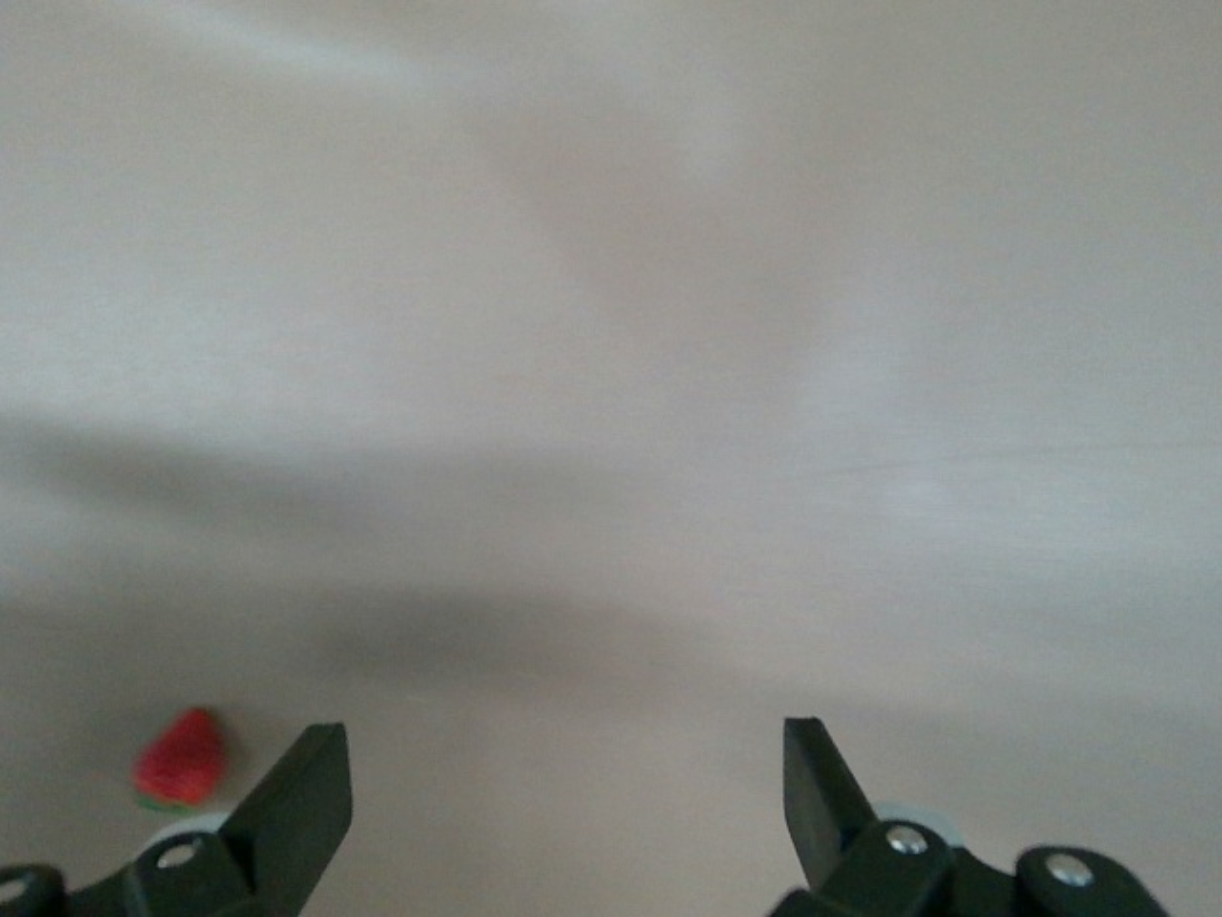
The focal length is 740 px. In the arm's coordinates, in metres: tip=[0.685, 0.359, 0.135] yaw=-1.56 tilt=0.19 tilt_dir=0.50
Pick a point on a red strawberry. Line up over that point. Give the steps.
Red strawberry: pixel (180, 768)
Spot straight below the gripper: (617, 624)
Error right in the image ≈ -0.180 m
Error up in the image ≈ -0.057 m
Image right, in the arm's axes = (cos(yaw), sin(yaw)) = (cos(-1.56), sin(-1.56)) = (0.011, -1.000)
Image up, in the arm's axes = (-sin(yaw), cos(yaw)) = (1.000, 0.011)
Move = error right × image right + error up × image up = -0.180 × (0.011, -1.000) + (-0.057) × (1.000, 0.011) = (-0.059, 0.179) m
New position = tip + move = (0.685, 0.359) + (-0.059, 0.179) = (0.626, 0.538) m
Length of the move = √((-0.059)² + 0.179²) = 0.188 m
Lined up to begin with (within 0.02 m)? 0.188 ≥ 0.02, so no
